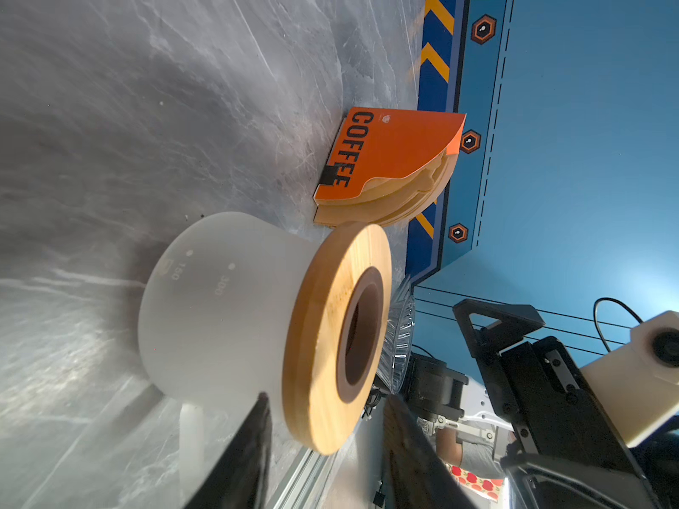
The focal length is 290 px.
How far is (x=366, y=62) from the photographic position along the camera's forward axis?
33.3 centimetres

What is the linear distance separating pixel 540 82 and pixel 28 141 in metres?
0.735

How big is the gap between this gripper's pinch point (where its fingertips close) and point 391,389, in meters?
0.432

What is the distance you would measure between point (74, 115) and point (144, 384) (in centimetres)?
12.0

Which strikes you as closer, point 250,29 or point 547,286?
point 250,29

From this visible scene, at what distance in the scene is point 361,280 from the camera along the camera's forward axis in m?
0.125

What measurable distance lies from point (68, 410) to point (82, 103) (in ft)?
0.384

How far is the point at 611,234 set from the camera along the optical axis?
0.592 meters

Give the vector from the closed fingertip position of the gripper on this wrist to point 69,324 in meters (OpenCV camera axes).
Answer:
(-0.105, -0.023, 0.017)

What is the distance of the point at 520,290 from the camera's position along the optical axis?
2.257 ft

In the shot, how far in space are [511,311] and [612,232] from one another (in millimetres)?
538

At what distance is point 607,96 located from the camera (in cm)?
53.4

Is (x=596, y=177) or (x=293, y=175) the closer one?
(x=293, y=175)

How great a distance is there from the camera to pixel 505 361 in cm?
26.8

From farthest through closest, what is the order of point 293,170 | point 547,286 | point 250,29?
point 547,286 > point 293,170 > point 250,29

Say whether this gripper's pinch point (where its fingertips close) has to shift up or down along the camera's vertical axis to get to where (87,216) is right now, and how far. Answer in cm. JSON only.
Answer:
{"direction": "up", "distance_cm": 6.3}

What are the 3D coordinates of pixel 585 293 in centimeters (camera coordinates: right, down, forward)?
(53.1, 7.8, 64.0)

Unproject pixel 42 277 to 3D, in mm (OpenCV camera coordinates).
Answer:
(-111, 8, 102)

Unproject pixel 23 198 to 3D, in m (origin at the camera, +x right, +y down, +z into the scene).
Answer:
(-0.110, -0.018, 0.094)

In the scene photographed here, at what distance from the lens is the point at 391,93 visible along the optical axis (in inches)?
16.87

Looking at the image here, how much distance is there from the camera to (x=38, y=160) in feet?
0.316

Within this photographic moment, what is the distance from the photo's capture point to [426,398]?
17.82 inches

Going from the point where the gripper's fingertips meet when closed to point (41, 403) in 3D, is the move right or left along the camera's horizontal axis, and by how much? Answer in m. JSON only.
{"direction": "left", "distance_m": 0.112}

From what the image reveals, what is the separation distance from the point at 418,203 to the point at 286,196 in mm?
149

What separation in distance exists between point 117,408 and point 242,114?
0.164m

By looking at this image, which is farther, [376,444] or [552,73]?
[376,444]

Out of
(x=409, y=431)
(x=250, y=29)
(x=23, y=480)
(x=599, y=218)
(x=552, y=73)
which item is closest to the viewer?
(x=409, y=431)
